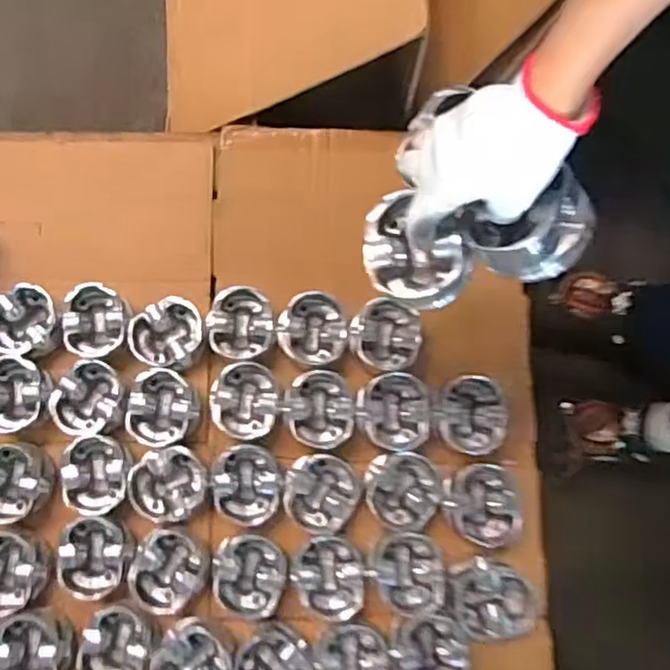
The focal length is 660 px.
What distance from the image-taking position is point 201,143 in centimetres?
82.1

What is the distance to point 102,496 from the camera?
737mm

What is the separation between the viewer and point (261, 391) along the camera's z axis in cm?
76.9

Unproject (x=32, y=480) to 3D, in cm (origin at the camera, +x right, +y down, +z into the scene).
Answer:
(-33.9, 16.4, 71.3)

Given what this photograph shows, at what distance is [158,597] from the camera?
0.713m

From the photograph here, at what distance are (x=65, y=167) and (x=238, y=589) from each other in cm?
55.2

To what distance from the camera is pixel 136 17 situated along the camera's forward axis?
987 mm

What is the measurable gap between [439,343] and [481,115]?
396mm

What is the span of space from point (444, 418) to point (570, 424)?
0.624 feet

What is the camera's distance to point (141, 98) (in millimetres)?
996

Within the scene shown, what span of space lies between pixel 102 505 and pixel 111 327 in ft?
0.660

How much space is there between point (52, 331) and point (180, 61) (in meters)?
0.437

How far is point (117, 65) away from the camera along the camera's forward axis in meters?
0.984

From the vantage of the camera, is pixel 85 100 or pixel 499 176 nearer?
pixel 499 176

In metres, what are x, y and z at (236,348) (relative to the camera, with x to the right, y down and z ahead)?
(-0.120, 0.015, 0.789)

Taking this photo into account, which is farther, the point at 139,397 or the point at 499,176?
the point at 139,397

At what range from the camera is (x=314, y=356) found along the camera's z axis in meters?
0.788

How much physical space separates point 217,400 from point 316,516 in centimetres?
17.1

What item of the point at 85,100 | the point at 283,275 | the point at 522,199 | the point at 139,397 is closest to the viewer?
the point at 522,199

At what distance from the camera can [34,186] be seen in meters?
0.790

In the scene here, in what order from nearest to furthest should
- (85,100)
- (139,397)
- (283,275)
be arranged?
(139,397) → (283,275) → (85,100)

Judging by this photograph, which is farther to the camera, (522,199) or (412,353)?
(412,353)

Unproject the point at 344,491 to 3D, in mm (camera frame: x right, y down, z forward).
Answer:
(8, 174, 758)
